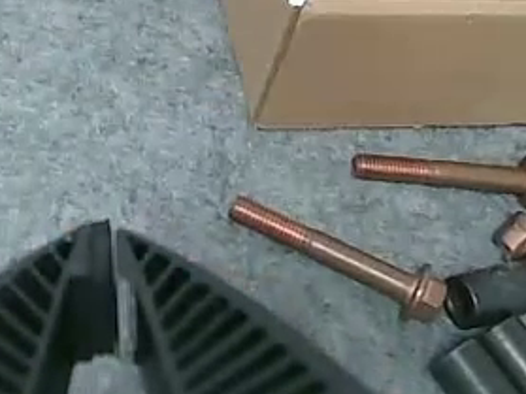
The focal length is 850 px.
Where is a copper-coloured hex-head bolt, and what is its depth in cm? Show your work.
Position in the image: (417, 291)
Edges: (245, 196), (442, 307)
Size in pixels = √((442 − 245)² + (307 − 196)²) = 226 px
True size ≈ 7.2 cm
Depth = focal length × true size / size in pixels = 850 × 7.2 / 226 = 27.1 cm
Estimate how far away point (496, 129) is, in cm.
34.1
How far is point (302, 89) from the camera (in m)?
0.30
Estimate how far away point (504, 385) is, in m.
0.26
